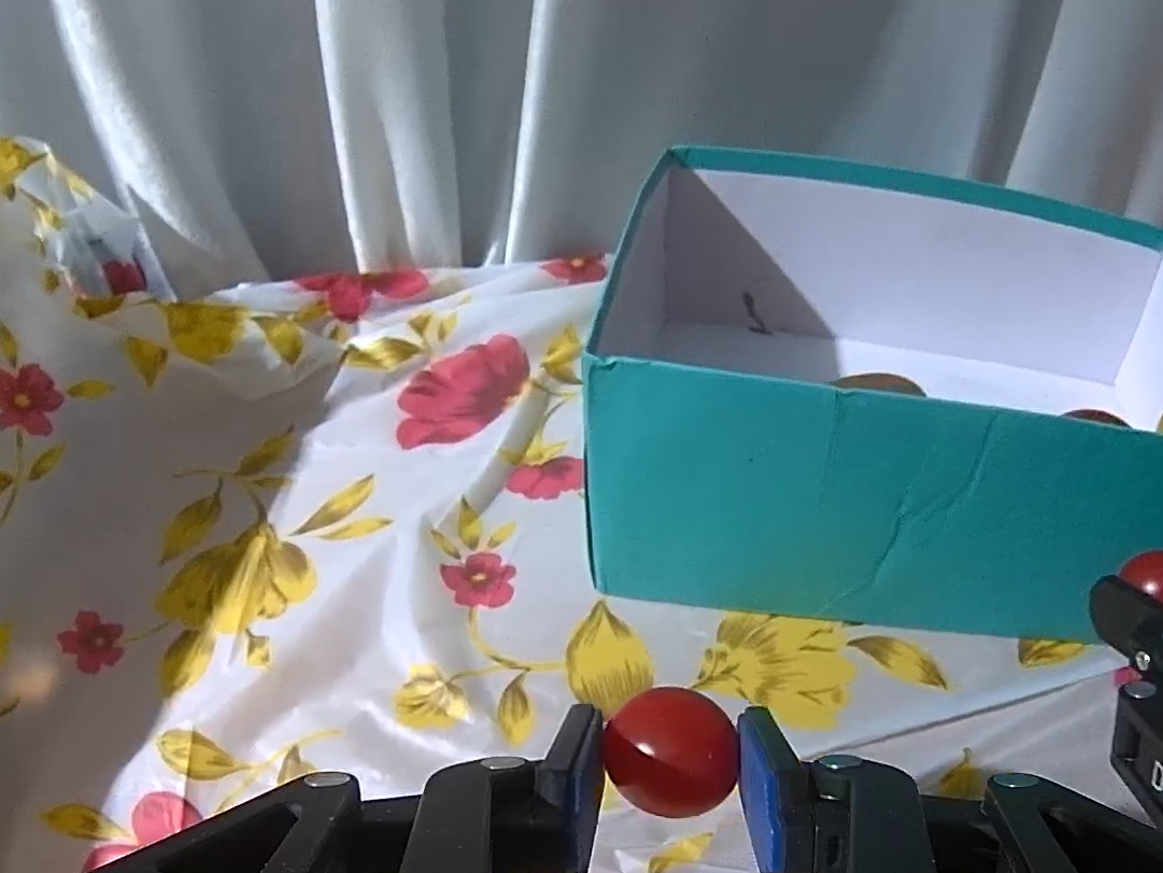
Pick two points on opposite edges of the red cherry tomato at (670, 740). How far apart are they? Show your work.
True span ~ 2.3 cm
Opposite edges: (670, 687), (670, 816)
Apparent span = 816 - 687 = 129 px
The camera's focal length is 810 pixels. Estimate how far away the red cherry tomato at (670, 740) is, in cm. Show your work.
Distance = focal length * true span / apparent span = 810 * 2.3 / 129 = 14.4 cm
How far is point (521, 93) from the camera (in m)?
0.408
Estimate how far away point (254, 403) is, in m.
0.369
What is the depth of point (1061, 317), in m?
0.407
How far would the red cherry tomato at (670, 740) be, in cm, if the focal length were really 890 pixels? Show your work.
Distance = focal length * true span / apparent span = 890 * 2.3 / 129 = 15.9 cm
